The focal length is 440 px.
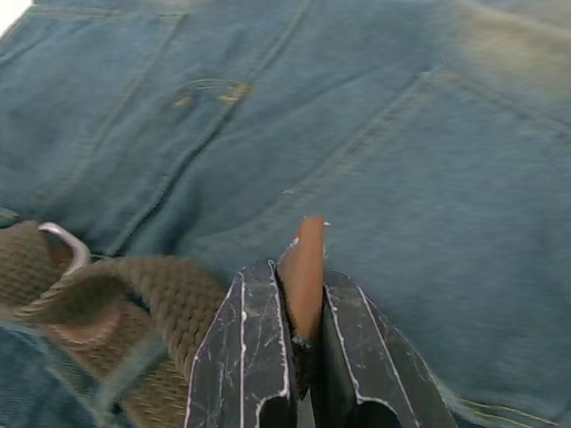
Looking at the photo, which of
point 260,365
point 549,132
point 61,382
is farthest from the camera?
point 549,132

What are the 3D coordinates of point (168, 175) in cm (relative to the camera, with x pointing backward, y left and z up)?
(-22.0, 5.9, 1.9)

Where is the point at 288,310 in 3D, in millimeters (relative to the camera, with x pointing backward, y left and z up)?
(-75, 0, -17)

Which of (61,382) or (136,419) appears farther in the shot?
(61,382)

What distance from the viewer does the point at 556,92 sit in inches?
8.44

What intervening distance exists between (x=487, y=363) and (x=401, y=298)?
0.038 meters

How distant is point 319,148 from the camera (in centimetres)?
22.1

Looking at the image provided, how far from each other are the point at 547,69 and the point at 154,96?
211 mm

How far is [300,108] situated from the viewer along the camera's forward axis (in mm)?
234

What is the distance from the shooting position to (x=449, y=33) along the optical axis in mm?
242

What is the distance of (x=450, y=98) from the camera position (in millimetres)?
223

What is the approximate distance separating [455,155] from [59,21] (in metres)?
0.308

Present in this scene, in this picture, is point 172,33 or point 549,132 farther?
point 172,33

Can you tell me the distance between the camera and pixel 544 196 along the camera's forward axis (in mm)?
190

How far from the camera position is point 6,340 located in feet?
0.617

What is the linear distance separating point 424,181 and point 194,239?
108 mm

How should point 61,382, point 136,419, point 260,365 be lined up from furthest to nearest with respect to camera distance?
1. point 61,382
2. point 136,419
3. point 260,365

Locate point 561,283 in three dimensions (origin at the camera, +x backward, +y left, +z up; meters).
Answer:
(-0.172, -0.106, -0.027)

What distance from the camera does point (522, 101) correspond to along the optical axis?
0.215m

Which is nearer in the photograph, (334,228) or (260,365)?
(260,365)

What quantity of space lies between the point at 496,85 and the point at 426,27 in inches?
2.07

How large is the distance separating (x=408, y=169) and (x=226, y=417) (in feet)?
0.566

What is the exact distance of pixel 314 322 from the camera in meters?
0.074
